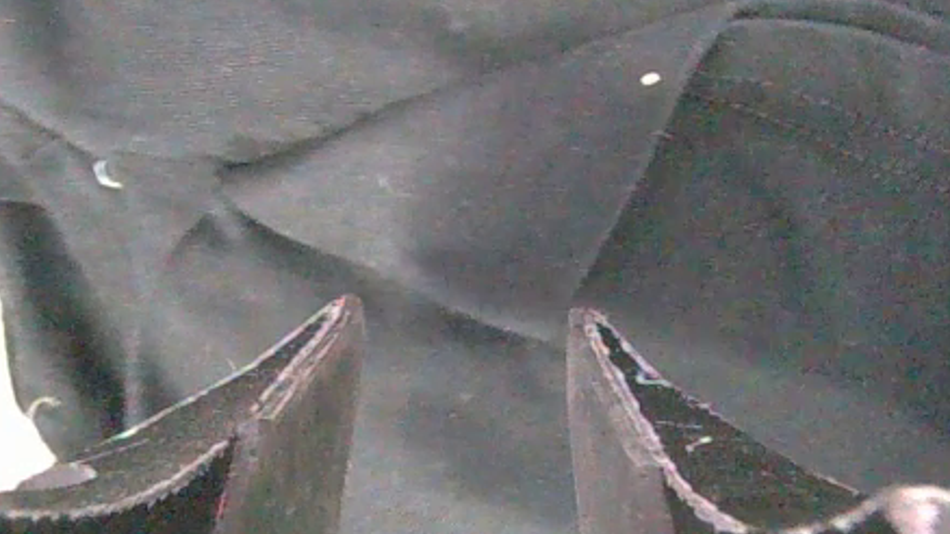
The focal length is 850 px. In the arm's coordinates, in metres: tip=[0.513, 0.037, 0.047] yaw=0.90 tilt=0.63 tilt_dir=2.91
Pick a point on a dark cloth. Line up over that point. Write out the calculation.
Dark cloth: at (792, 68)
Spot straight below the gripper: (499, 283)
Offset right in the picture ~ 0.051 m
Offset up in the picture ~ 0.044 m
Picture right, in the arm's axes = (cos(yaw), sin(yaw)) = (cos(0.90), sin(0.90)) = (0.622, 0.783)
Picture up, in the arm's axes = (-sin(yaw), cos(yaw)) = (-0.783, 0.622)
Move = offset right * picture right + offset up * picture up = 0.051 * (0.622, 0.783) + 0.044 * (-0.783, 0.622) = (-0.003, 0.067) m
Target = tip + move = (0.513, 0.037) + (-0.003, 0.067) = (0.510, 0.104) m
Distance to move = sqrt((-0.003)**2 + 0.067**2) = 0.067 m
Lined up before the move (within 0.02 m)? 0.067 >= 0.02, so no
